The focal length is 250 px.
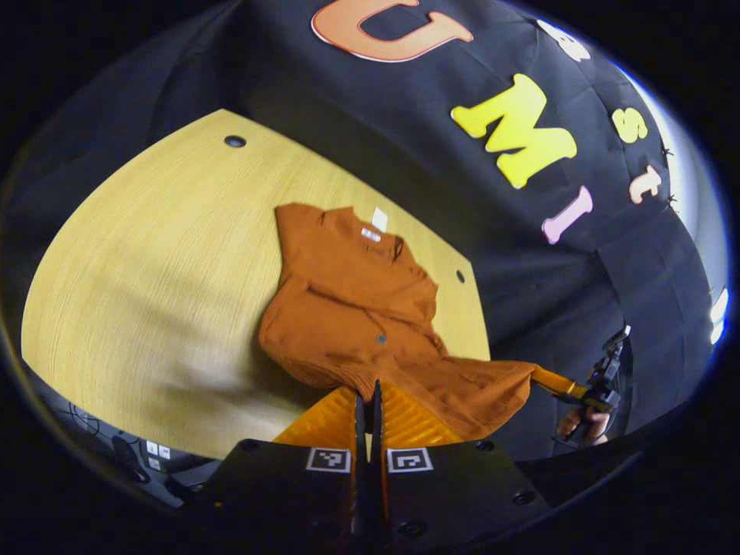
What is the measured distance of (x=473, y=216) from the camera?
721 mm

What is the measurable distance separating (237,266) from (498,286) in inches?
45.55

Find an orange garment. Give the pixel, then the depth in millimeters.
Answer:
[351, 301], 437 millimeters

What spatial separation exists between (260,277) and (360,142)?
0.429 meters

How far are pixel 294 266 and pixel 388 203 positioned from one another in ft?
1.511

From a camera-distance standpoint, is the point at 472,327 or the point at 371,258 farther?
the point at 472,327

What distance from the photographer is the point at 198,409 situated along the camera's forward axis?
0.686 ft

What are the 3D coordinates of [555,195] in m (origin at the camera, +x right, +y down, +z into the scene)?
(0.598, -0.306, 0.590)

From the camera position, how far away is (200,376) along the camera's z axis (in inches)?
9.26

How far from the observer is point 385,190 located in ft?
2.160

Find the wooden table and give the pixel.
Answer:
(150,293)

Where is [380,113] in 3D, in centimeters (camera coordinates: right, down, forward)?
(2.2, -41.8, 43.9)

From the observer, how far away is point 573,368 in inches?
38.08

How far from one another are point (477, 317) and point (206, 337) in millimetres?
834

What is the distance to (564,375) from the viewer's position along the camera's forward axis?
1.016m

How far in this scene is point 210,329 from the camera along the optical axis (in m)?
0.274

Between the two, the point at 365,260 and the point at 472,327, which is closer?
the point at 365,260

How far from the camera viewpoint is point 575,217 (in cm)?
65.5

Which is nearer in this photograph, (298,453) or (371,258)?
(298,453)
